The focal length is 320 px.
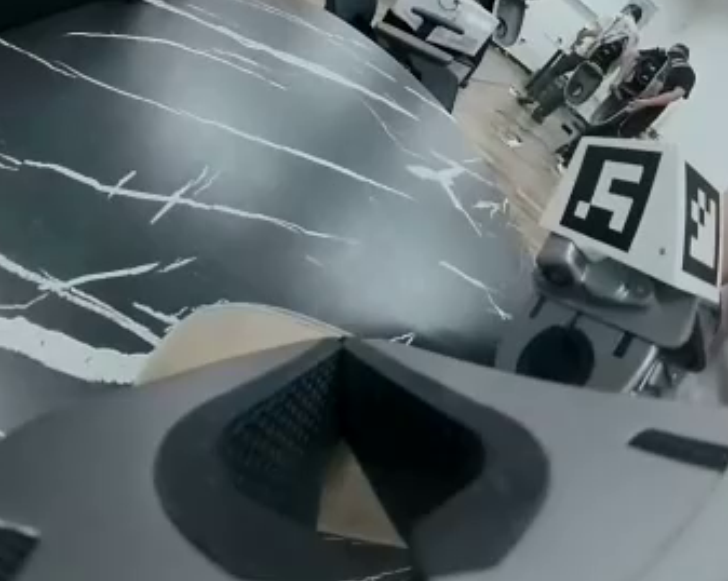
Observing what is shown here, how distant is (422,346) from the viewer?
0.22m

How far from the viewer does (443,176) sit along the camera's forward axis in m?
0.31

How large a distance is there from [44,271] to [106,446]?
0.14 m

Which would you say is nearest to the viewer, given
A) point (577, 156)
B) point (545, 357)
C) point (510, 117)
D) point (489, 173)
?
point (577, 156)

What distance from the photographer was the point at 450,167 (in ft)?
1.07

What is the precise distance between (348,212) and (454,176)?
0.16 meters

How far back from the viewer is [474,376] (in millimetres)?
92

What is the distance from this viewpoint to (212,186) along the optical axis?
18.2 centimetres

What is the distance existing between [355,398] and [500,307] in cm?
20.0

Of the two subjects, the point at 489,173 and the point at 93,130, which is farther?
the point at 489,173

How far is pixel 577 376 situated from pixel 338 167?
0.699 feet

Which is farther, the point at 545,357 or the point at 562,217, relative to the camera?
the point at 545,357

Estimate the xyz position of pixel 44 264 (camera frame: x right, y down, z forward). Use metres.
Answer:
(-0.153, 0.000, 0.119)

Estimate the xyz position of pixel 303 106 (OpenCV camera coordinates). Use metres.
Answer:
(-0.053, -0.160, 0.252)

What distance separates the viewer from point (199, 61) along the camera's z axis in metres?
0.21

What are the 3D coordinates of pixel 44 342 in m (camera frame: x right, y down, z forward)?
(-0.138, 0.035, 0.113)

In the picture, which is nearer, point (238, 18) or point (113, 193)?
point (113, 193)

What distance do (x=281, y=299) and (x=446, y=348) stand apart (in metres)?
0.12

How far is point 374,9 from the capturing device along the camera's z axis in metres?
0.96

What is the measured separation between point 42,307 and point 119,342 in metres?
0.04

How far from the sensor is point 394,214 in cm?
25.3

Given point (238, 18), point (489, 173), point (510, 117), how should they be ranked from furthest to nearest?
point (510, 117) > point (489, 173) > point (238, 18)

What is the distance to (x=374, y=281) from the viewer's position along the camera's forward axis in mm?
219
